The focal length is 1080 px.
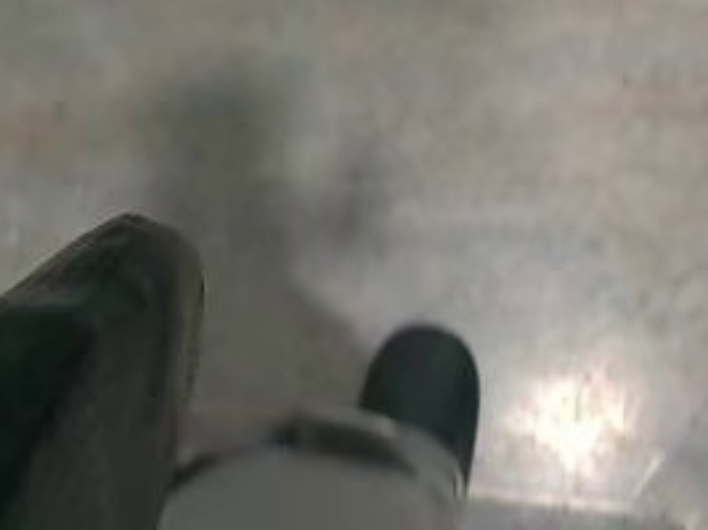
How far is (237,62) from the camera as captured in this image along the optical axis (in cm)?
66.1

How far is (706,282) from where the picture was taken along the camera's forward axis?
0.632m

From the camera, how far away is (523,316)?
2.097ft

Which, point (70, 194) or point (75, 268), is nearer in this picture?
point (75, 268)

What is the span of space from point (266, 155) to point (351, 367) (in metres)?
0.138

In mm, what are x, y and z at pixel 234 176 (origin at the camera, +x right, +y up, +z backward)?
(-72, 54, -658)

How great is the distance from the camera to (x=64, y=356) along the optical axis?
0.074 metres

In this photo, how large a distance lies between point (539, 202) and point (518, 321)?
0.073m

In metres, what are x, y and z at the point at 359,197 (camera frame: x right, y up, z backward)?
(0.004, 0.041, -0.651)

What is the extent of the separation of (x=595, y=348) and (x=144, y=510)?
568mm

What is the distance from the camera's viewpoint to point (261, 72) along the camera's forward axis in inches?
25.97

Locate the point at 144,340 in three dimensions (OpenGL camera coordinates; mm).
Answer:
(-16, -6, -87)

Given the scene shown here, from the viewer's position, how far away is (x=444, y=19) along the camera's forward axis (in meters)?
0.652

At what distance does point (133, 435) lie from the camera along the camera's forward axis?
0.282 feet

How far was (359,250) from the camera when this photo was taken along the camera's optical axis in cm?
65.0

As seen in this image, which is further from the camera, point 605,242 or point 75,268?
point 605,242

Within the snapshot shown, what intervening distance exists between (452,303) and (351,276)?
0.205 feet

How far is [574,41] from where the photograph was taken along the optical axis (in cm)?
64.6

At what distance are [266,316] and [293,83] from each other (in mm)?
143

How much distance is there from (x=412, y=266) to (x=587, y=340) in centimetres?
11.4
